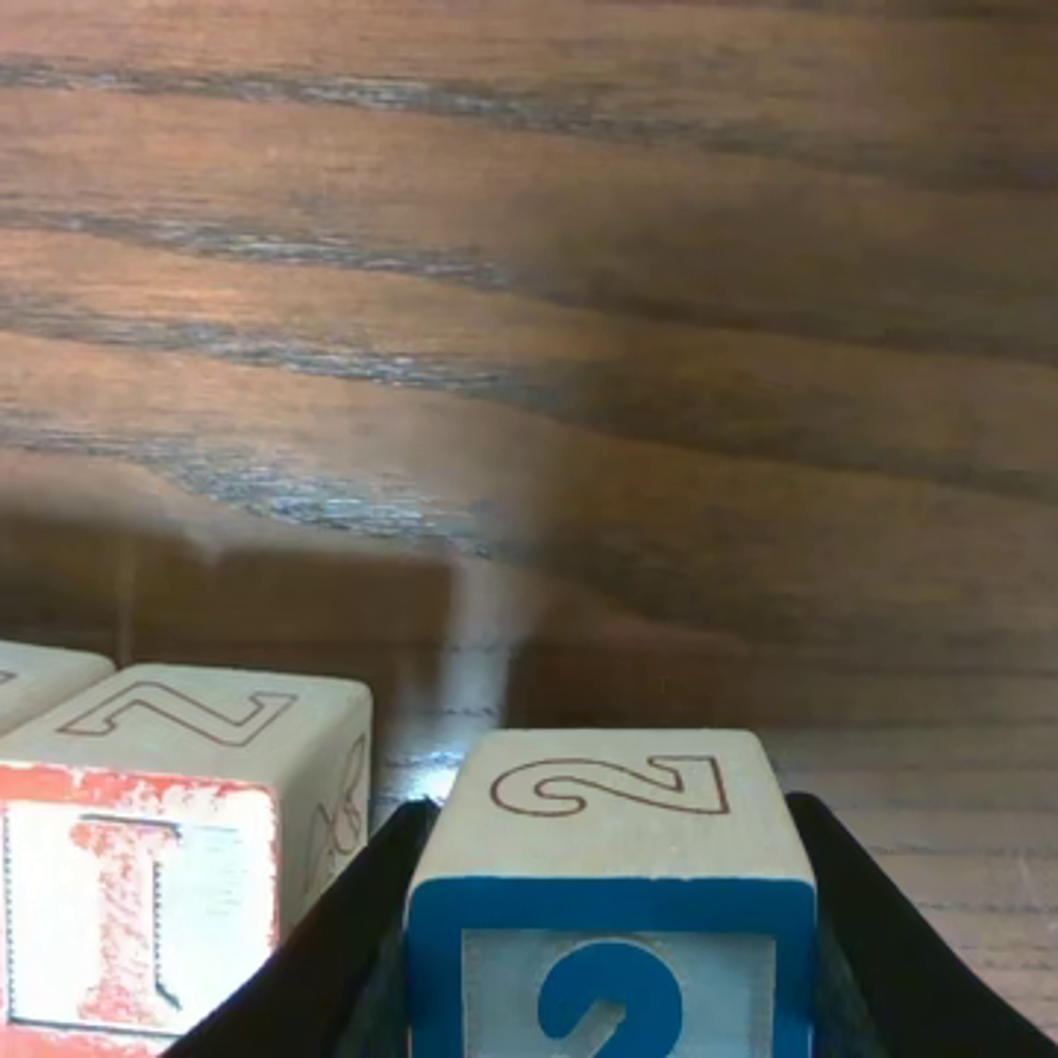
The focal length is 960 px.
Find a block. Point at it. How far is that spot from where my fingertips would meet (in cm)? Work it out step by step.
Where the fingertips would meet: at (591, 875), depth ≈ 9.5 cm
Block: at (612, 900), depth ≈ 6.8 cm
Forward = object depth − fingertip depth = 6.8 − 9.5 = -2.7 cm
Right of the fingertips ≈ 0.2 cm
Down from the fingertips ≈ -0.8 cm
Distance = √(forward² + right² + down²) = √((-2.7)² + 0.2² + (-0.8)²) = 2.8 cm
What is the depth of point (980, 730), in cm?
11.0
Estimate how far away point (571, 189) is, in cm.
10.4
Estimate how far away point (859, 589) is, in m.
0.109
